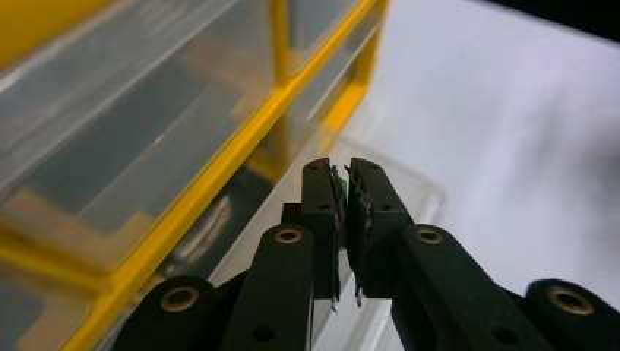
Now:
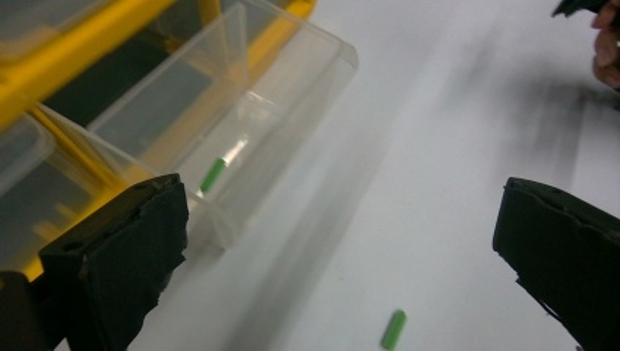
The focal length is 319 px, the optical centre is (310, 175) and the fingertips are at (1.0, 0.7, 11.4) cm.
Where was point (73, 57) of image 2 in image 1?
[168, 242]
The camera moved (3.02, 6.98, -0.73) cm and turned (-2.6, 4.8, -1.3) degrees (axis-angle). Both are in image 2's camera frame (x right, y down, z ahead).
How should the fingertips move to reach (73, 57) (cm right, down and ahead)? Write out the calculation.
Same point in image 1: (168, 242)
Lens distortion: small
Without the rotation = (168, 242) rotated by (2.6, -4.8, 1.3) degrees = (135, 226)
Shift in y = 226 - 57 = 169 px
Pixels from centre = 226 - 175 = 51 px
Depth = (focal length * move down - pixels from centre * move ahead) / shift = (319 * 6.98 - 51 * (-0.73)) / 169 = (2226.62 - (-37.23)) / 169 = 2263.85 / 169 = 13.4 cm
Right of the camera ~ -10.1 cm
Down from the camera ~ -5.0 cm
From the fingertips = (right, down, depth) - fingertips = (-10.1, -5.0, 13.4) - (1.0, 0.7, 11.4) = (-11.1, -5.7, 2.0) cm
Would the fingertips close on that exact spot? no
